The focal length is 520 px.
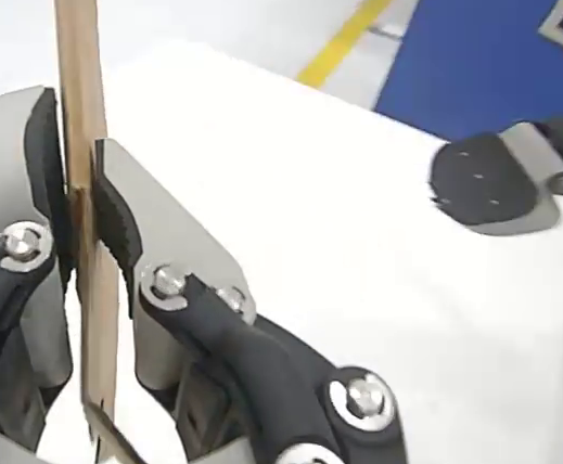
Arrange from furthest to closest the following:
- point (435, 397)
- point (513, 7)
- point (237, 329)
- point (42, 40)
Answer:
point (42, 40) → point (513, 7) → point (435, 397) → point (237, 329)

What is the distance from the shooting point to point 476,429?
1.617 feet

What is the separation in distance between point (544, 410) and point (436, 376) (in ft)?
0.282

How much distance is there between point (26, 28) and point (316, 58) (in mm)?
1254

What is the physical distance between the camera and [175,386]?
0.094 m

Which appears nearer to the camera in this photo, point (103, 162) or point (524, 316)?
point (103, 162)

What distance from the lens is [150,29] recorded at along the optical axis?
84.25 inches

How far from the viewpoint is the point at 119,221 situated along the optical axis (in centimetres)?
9.8

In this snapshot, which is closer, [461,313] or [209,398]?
[209,398]

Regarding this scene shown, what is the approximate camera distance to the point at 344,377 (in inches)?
3.40

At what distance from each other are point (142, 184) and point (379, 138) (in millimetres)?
646

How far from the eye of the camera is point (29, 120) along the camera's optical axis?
0.102 meters

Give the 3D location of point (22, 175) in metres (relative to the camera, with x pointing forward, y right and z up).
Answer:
(0.092, -0.049, 0.010)

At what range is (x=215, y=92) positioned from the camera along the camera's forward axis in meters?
0.714

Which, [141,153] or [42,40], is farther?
[42,40]

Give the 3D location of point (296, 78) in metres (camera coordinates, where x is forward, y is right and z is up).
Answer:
(2.108, 0.071, 0.604)

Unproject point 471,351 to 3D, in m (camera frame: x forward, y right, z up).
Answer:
(0.542, 0.160, -0.102)

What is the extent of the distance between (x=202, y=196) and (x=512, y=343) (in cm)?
31.5

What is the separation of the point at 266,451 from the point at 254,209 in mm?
523

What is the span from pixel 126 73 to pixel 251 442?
70.7cm

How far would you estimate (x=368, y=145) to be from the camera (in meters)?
0.708

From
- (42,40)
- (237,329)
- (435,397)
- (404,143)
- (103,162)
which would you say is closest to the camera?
(237,329)

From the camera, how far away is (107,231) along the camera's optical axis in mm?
104
